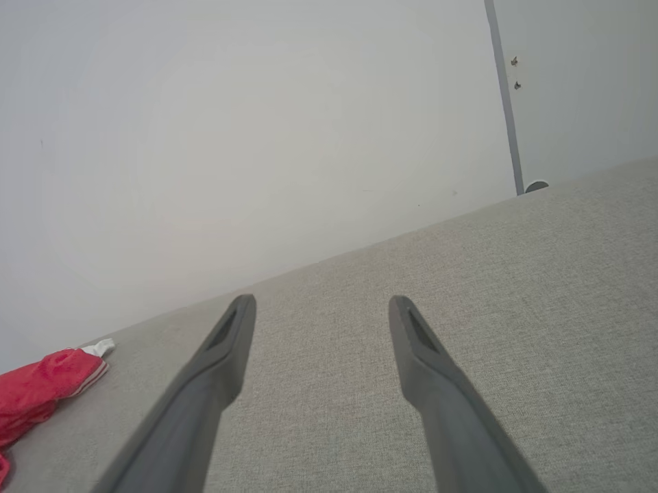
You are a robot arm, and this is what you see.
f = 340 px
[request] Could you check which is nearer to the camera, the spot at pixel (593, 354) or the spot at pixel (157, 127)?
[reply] The spot at pixel (593, 354) is nearer the lens.
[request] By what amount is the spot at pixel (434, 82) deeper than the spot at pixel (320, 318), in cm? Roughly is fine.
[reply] Around 20 centimetres, I think.
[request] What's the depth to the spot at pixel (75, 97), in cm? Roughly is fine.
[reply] Somewhere near 55 centimetres.
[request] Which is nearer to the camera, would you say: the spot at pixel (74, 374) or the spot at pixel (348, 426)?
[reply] The nearer one is the spot at pixel (348, 426).
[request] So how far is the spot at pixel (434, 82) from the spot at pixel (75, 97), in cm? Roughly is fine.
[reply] The distance is about 59 centimetres.
